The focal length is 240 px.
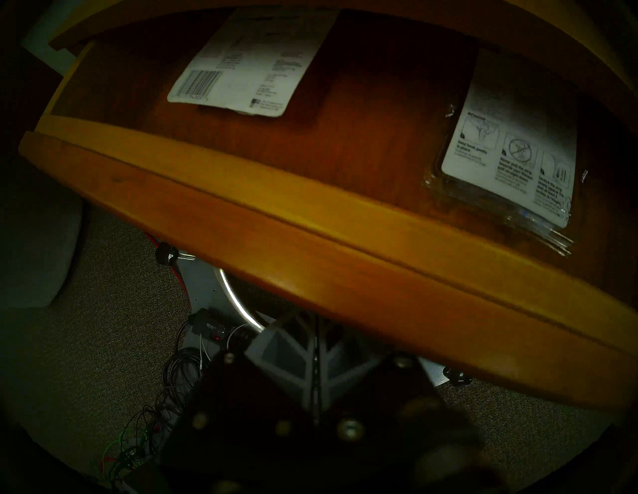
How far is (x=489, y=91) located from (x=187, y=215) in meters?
0.15

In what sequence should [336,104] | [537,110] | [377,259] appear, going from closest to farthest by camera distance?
1. [377,259]
2. [537,110]
3. [336,104]

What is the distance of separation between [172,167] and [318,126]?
10.1 cm

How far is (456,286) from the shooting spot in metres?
0.05

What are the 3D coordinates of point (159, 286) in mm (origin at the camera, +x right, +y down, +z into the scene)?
(-501, 135, 739)

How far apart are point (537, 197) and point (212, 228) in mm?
137

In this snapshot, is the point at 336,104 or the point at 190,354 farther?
the point at 190,354

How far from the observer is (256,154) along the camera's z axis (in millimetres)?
154

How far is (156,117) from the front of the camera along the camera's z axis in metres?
0.18

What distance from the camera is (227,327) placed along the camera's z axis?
54.3cm

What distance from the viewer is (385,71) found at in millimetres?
144

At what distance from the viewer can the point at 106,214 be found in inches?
32.90

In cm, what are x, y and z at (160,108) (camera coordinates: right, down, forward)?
(-13.0, -11.5, 18.2)

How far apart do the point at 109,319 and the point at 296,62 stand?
3.393 ft

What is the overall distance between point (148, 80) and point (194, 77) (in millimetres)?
65

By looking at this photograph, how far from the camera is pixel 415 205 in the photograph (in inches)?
5.08

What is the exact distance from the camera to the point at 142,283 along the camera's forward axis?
75.4 cm

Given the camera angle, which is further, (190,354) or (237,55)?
(190,354)

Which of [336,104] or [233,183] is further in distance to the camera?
[336,104]

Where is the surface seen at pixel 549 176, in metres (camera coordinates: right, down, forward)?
(0.114, -0.033, 0.097)

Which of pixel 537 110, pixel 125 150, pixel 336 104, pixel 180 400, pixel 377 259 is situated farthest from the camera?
pixel 180 400

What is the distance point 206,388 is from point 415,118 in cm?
16.1

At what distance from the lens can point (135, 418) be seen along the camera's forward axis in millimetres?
560
